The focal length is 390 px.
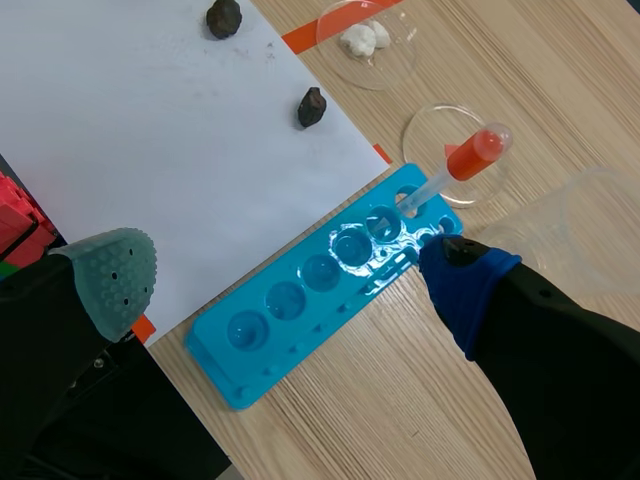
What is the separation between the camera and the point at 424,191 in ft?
0.61

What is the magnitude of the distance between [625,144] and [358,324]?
0.33 m

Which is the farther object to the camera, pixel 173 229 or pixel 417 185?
pixel 173 229

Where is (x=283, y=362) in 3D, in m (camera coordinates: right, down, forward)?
(-0.021, 0.060, 0.189)

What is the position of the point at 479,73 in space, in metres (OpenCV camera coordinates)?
(0.141, -0.151, 0.357)

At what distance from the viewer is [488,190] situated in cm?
32.3

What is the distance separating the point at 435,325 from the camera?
0.924 feet

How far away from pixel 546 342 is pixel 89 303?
102 mm

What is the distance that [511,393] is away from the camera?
89 mm

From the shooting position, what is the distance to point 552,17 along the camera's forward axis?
15.88 inches

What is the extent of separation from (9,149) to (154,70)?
0.11 metres

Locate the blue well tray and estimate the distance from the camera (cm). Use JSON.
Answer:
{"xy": [310, 321], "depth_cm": 18.9}

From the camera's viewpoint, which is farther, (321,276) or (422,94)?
(422,94)

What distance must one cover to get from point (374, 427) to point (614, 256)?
25.7cm

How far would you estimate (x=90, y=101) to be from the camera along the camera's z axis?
26.3 centimetres

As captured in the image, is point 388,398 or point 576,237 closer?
point 388,398

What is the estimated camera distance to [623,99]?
396 millimetres

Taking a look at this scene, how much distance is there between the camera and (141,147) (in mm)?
264
